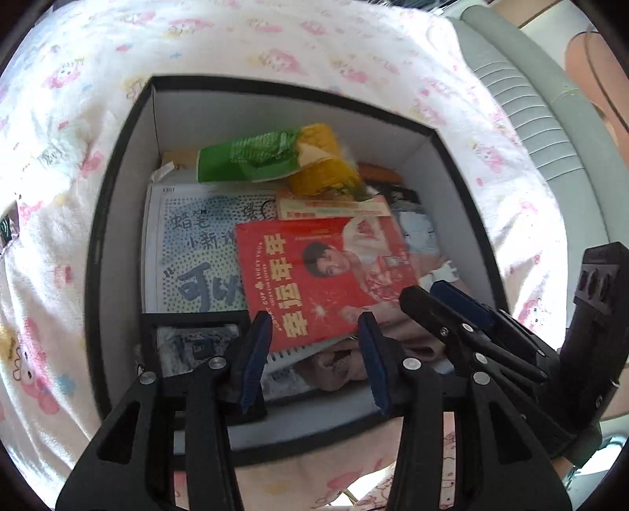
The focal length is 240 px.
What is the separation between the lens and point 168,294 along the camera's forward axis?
13.9 centimetres

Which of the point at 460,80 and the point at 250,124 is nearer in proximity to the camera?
the point at 250,124

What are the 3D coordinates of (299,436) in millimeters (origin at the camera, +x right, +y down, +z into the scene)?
(-6, 84, 90)

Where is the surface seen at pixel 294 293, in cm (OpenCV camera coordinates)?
(-1.2, 2.4, 15.3)

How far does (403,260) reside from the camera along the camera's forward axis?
0.20 meters

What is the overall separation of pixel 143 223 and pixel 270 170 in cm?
10.3

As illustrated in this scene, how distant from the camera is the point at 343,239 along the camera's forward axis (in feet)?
0.61

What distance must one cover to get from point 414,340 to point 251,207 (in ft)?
0.53

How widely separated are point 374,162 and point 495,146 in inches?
15.43

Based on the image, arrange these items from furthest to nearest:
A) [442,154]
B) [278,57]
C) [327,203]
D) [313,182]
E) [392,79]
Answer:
[392,79] > [278,57] > [442,154] > [327,203] > [313,182]

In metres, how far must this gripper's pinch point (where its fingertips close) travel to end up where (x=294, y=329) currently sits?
0.02

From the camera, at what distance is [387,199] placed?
0.24 metres

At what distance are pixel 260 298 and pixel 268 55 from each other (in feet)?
1.26

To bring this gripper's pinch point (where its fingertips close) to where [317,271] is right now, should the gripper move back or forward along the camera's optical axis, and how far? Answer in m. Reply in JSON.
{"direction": "forward", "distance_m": 0.034}

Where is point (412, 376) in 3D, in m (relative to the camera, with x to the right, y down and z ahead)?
(0.034, 0.040, 0.069)

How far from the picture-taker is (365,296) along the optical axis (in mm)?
166

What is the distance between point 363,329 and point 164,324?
4.34 inches

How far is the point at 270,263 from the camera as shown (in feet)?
0.52

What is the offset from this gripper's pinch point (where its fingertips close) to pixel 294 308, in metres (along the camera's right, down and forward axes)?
(-0.011, -0.002, 0.018)

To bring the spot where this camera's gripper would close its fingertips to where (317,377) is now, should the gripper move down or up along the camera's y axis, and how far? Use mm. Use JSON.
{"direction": "down", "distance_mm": 45}

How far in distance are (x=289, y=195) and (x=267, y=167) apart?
0.137ft

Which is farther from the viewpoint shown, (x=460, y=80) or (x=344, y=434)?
(x=460, y=80)

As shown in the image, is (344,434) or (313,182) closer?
(344,434)

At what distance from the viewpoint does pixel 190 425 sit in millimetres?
48

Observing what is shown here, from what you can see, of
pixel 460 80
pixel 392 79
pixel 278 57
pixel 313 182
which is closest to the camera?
pixel 313 182

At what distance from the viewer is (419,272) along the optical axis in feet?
0.66

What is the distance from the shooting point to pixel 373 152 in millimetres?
250
